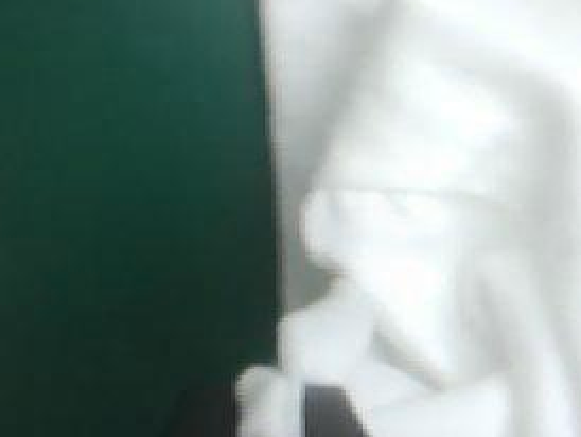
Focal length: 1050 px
How far from the camera would you say the surface at x=104, y=355 is?
Around 18.6 centimetres
Please tell me the depth of the surface at x=497, y=77 as seen from the camera.
Around 18.3 centimetres
What's the depth of the surface at x=372, y=391 in this frame?
Around 17.8 centimetres
How far away from the viewer does the surface at x=509, y=270 sit?
Around 18.4 centimetres
Given 10 centimetres, is the surface at x=471, y=98 nearer the camera than that? (Y/N)
N
How far away from the viewer does the surface at x=276, y=406 sit?
Around 11.2 centimetres
